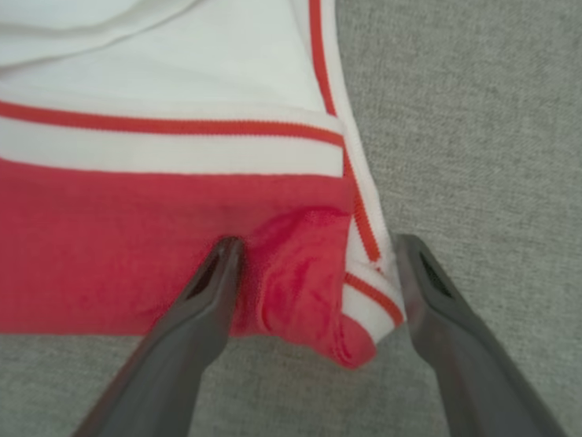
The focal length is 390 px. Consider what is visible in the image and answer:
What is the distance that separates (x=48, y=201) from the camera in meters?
0.099

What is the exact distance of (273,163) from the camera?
0.099m

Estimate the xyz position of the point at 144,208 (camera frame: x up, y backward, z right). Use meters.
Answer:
(0.002, -0.099, -0.037)

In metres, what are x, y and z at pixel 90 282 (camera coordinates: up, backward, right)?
(-0.016, -0.099, -0.050)

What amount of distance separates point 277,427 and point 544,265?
8.3cm

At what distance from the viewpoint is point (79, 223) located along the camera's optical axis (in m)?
0.099

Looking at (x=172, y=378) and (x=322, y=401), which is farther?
(x=322, y=401)

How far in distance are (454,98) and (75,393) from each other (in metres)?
0.127

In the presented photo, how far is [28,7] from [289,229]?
3.51 inches

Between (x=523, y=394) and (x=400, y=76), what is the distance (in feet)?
0.270

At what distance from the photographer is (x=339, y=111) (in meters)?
0.103

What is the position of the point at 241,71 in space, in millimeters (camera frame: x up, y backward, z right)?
(39, -103, -13)

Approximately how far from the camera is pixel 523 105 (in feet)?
0.351

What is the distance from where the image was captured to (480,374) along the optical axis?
65mm

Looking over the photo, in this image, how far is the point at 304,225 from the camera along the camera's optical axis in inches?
3.82

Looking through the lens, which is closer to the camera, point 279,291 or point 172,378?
point 172,378

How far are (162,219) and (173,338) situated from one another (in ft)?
0.120

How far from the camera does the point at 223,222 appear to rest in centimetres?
10.0

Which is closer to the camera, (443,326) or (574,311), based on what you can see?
(443,326)

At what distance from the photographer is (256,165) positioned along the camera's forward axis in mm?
99

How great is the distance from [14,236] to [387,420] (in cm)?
10.6
